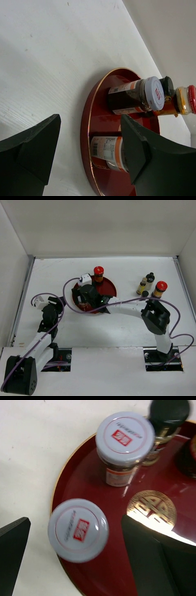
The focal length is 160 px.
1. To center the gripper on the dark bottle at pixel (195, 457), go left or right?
Right
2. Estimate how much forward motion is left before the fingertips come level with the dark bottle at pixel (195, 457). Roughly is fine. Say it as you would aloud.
Nine centimetres
